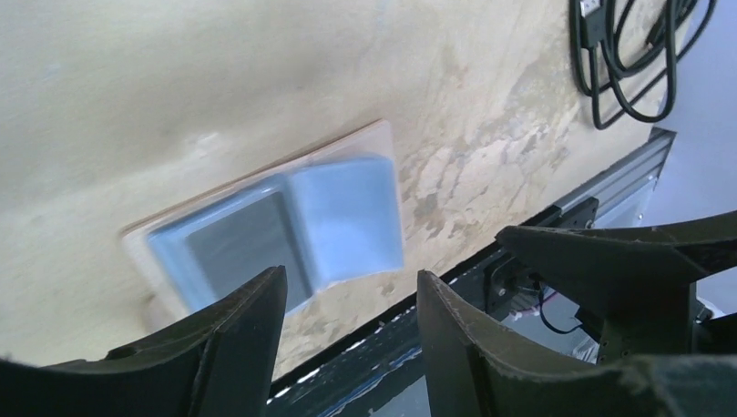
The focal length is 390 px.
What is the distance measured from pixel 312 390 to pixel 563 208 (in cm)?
34.2

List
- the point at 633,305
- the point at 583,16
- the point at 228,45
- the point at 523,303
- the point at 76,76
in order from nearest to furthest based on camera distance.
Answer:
the point at 76,76 → the point at 228,45 → the point at 633,305 → the point at 583,16 → the point at 523,303

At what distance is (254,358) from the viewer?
0.348 ft

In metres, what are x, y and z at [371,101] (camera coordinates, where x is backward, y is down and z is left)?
(-0.234, -0.064, -0.002)

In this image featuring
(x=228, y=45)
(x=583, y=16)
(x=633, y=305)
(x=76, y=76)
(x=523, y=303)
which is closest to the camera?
(x=76, y=76)

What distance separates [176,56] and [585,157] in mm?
428

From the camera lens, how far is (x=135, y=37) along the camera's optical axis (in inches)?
6.08

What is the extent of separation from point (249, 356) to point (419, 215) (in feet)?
0.729

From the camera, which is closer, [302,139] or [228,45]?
[228,45]

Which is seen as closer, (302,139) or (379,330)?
(302,139)

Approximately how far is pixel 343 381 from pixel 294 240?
0.174 meters

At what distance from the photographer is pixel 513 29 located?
0.914ft

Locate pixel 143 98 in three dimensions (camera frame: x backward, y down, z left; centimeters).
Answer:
(-16.5, -4.6, 9.5)

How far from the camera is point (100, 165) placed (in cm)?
16.6

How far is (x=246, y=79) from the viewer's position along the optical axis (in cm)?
18.7

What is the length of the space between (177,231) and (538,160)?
32.7 cm

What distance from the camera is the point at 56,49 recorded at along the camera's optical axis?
0.467 feet

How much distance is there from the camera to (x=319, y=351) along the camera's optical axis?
0.314 metres

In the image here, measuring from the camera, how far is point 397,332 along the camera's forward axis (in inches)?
14.18

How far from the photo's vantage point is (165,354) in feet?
0.228

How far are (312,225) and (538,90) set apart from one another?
0.228m

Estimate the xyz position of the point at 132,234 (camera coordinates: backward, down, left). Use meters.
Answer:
(-0.186, 0.012, 0.112)

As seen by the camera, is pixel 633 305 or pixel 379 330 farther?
pixel 379 330
